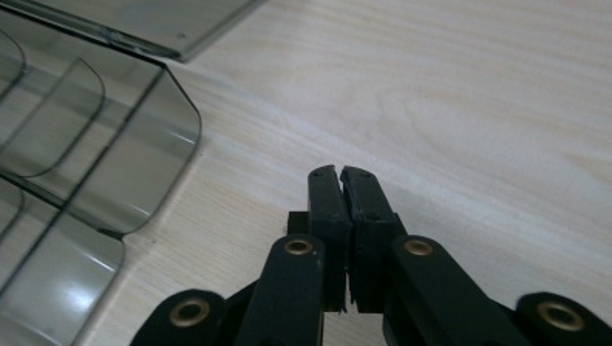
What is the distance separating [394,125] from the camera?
149mm

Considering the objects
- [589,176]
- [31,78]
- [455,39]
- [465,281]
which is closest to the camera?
[465,281]

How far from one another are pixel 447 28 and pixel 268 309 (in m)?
0.166

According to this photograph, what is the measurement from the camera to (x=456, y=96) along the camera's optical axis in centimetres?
15.1

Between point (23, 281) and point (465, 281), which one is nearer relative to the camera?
point (465, 281)

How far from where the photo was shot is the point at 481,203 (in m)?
0.132

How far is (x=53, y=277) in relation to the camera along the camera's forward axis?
5.53 inches

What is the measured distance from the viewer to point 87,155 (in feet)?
0.529

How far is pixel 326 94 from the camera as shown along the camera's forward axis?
16.0 cm

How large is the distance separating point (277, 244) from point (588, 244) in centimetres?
12.0

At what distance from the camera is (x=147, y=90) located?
0.563 ft

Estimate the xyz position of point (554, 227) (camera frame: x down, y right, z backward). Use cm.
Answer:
(2.1, 9.4, -12.5)

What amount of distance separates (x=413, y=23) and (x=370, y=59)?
0.031 meters

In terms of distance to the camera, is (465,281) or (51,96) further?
(51,96)

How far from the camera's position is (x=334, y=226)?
0.077 metres

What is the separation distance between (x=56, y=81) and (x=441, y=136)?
0.200 meters

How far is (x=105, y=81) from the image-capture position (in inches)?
6.97

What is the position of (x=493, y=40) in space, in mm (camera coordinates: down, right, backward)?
(-64, 91, -160)

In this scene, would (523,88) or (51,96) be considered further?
(51,96)

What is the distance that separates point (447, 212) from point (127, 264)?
0.132 metres

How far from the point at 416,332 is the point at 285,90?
127 mm

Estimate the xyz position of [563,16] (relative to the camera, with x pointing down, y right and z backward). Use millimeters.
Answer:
(-76, 125, -161)

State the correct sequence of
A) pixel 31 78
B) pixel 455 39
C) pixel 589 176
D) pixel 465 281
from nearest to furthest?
pixel 465 281, pixel 589 176, pixel 455 39, pixel 31 78
